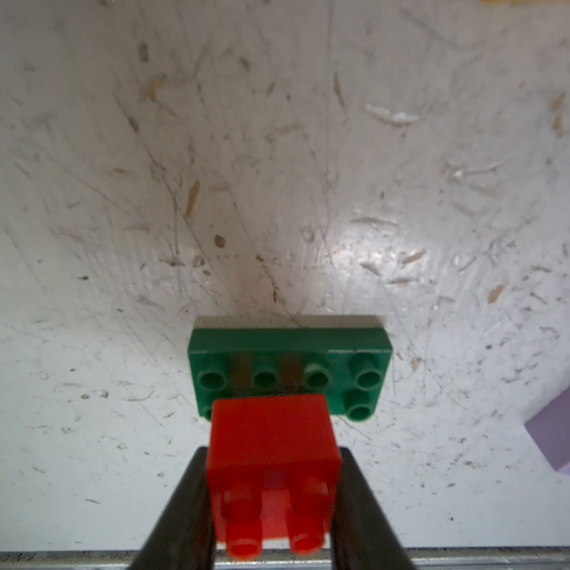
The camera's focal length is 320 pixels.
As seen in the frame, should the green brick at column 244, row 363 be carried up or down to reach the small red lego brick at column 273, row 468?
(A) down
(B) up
A

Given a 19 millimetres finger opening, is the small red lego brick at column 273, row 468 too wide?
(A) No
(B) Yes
B

